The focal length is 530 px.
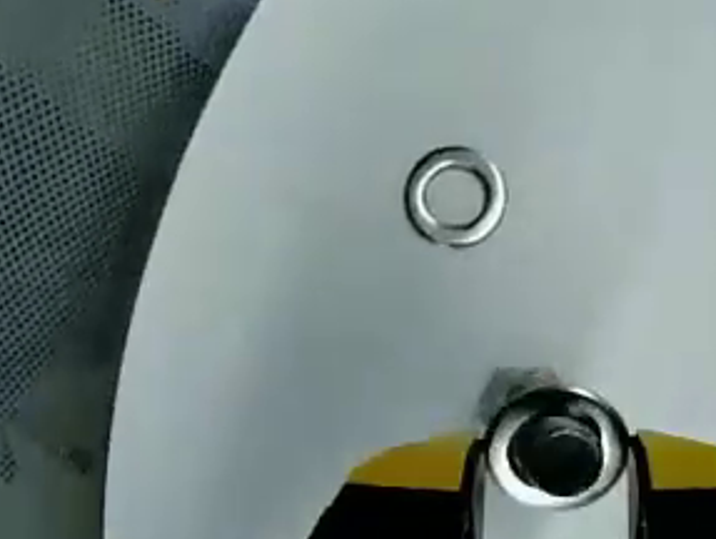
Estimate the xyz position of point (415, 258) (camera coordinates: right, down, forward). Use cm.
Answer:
(2.1, -0.4, 18.9)

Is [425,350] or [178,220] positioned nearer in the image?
[425,350]

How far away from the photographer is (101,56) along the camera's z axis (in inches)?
7.07

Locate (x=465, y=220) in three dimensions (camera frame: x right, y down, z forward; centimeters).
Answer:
(3.8, -1.7, 18.6)

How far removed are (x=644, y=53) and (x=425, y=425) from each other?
17.0 centimetres

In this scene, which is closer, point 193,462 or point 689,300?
point 689,300

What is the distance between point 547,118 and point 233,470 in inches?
7.27

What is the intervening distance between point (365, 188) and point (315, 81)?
49mm

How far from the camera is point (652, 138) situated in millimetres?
174

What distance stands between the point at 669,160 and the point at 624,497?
0.134m

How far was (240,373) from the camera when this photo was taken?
0.198 metres

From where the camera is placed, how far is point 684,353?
0.550 feet

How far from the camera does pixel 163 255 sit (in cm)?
20.8

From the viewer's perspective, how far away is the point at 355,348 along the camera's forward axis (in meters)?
0.191

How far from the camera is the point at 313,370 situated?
0.634 ft

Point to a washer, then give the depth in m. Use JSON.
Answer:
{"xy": [557, 450], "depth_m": 0.112}

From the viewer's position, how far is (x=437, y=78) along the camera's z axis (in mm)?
191
